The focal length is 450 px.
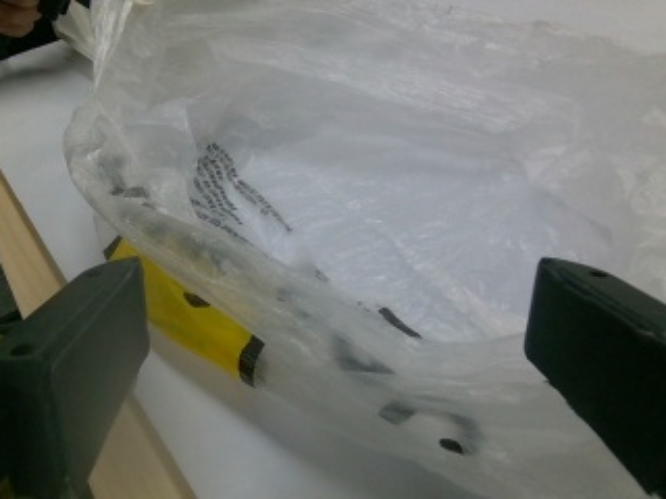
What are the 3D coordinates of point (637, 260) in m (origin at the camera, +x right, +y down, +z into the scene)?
(0.124, 0.005, 0.195)

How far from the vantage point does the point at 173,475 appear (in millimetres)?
157

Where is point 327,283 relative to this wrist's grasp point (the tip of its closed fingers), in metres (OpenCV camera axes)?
(-0.002, 0.009, 0.088)

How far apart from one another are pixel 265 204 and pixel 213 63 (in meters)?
0.108

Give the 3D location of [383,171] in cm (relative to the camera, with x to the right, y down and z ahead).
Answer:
(2.8, -4.3, 25.4)

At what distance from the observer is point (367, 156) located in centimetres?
26.5

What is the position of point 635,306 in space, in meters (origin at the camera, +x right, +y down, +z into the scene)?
(0.050, 0.009, 0.079)

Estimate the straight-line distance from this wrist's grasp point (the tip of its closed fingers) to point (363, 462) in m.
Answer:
0.080

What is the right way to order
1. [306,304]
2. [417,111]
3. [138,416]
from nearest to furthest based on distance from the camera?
[306,304], [138,416], [417,111]

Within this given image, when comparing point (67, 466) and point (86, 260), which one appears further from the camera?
point (86, 260)

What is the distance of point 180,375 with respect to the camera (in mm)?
185

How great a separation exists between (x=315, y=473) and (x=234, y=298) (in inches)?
2.62

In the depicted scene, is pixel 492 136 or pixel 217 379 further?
pixel 492 136

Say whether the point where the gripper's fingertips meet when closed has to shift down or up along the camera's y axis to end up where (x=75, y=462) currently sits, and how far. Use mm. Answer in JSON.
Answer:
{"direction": "down", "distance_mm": 25}

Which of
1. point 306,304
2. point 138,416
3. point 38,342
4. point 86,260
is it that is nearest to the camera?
point 38,342

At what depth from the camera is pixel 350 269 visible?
20.7cm

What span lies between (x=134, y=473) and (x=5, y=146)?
0.983 ft

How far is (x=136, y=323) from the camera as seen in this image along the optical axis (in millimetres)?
86

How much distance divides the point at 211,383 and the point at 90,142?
0.426 feet

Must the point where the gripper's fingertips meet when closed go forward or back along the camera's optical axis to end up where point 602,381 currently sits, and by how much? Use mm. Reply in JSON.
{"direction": "back", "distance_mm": 32}

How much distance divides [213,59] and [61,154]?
137mm

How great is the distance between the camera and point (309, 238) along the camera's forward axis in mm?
223

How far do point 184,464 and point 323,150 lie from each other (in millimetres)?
184

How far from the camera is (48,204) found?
27.1cm

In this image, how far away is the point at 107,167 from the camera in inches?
8.06

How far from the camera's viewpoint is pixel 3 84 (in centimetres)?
42.2

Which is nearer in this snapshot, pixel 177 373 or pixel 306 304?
pixel 306 304
